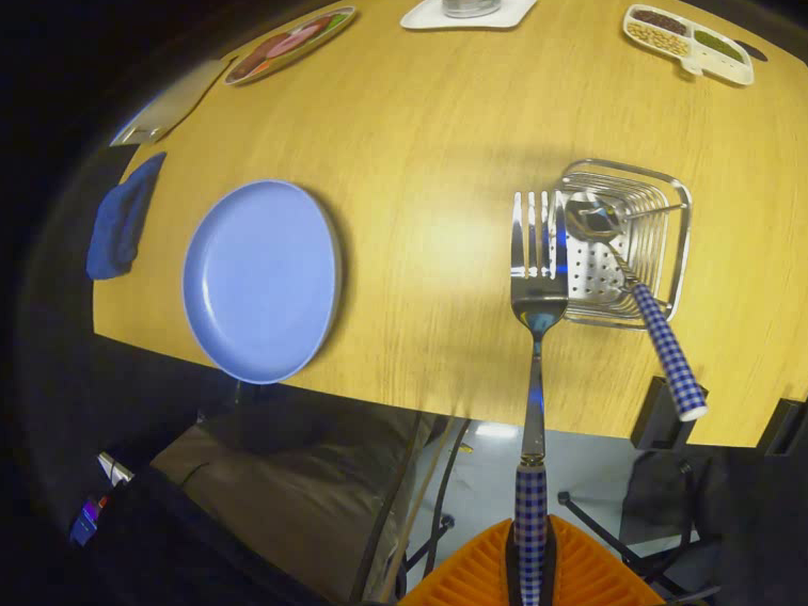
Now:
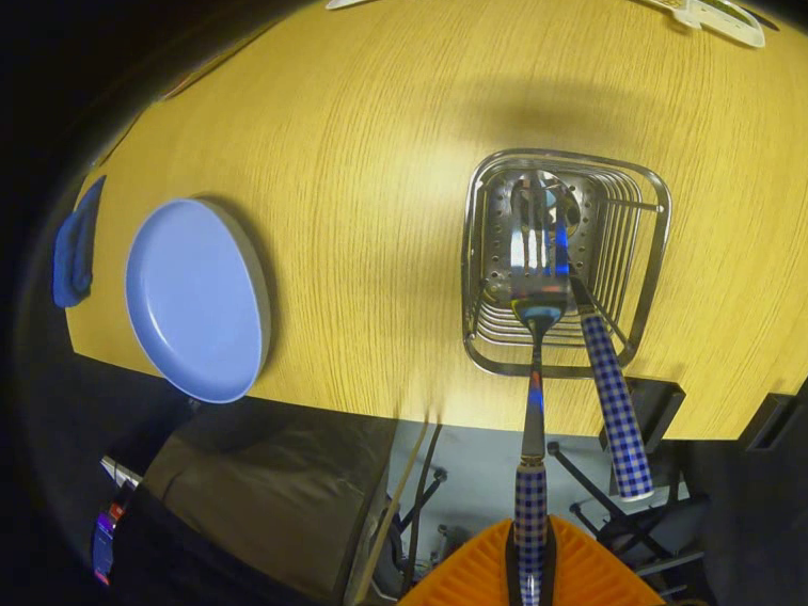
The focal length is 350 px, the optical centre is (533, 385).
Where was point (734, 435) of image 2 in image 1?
[753, 442]
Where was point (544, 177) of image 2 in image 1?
[586, 197]
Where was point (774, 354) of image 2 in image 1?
[781, 360]
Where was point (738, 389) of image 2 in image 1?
[752, 394]
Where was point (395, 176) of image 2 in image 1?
[471, 191]
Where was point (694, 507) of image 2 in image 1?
[708, 547]
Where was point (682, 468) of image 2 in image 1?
[693, 513]
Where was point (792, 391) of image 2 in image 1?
[801, 397]
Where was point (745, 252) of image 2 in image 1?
[747, 266]
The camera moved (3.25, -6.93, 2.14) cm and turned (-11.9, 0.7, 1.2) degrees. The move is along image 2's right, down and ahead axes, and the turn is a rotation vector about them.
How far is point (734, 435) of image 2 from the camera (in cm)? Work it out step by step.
In image 1: (753, 442)
Lens distortion: too large to triangulate
Estimated depth ≈ 35.3 cm
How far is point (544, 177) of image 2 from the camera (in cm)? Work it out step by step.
In image 1: (586, 197)
Lens distortion: too large to triangulate
Estimated depth ≈ 17.5 cm
